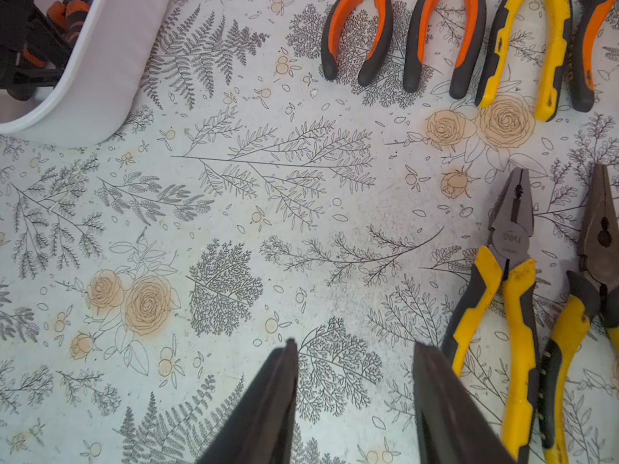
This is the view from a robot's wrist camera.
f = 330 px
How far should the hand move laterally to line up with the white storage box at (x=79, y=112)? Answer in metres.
0.202 left

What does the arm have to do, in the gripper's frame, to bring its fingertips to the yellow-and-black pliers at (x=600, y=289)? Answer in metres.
0.146 right, 0.049 down, 0.084 forward

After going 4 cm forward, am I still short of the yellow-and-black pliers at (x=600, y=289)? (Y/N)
Y

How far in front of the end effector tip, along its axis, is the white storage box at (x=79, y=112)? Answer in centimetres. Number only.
17.3

